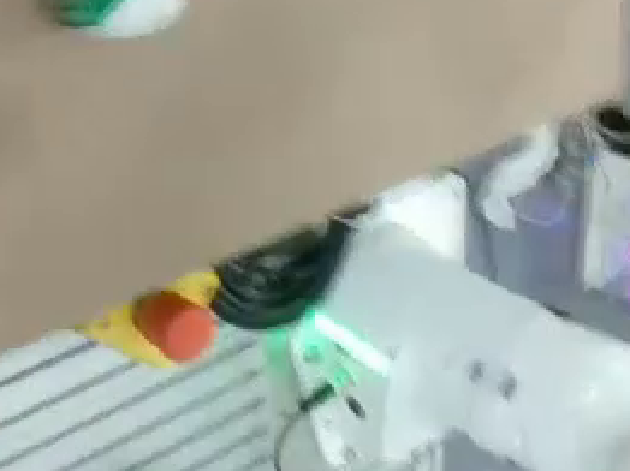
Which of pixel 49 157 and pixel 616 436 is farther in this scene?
pixel 616 436

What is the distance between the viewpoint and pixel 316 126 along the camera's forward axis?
47.8cm

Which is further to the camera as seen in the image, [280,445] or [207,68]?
[280,445]

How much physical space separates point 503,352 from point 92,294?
12.83 inches

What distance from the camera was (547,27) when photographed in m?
0.61

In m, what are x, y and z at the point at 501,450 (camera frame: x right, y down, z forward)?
(0.138, 0.154, 0.613)

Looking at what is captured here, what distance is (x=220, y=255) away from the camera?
1.499 ft

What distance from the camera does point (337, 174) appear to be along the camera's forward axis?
500 millimetres

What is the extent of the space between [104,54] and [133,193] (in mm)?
70

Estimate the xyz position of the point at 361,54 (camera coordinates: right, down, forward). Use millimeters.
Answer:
(28, -102, 485)

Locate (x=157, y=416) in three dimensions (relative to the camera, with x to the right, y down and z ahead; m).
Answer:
(-0.119, 0.137, 0.643)

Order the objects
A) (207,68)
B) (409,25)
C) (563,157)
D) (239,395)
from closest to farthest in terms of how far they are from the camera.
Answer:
(207,68)
(409,25)
(239,395)
(563,157)

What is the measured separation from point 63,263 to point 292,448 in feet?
1.35

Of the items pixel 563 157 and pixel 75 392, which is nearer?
pixel 75 392

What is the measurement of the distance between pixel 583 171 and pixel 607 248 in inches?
12.06

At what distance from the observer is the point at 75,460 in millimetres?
604

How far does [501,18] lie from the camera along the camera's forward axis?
0.56 metres

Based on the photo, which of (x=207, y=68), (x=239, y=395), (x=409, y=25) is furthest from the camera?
(x=239, y=395)

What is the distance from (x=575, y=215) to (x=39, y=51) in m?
2.75

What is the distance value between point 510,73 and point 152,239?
0.30 m

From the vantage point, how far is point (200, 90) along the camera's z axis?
0.42 m

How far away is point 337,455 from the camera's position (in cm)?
77.9

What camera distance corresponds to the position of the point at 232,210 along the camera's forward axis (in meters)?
0.46
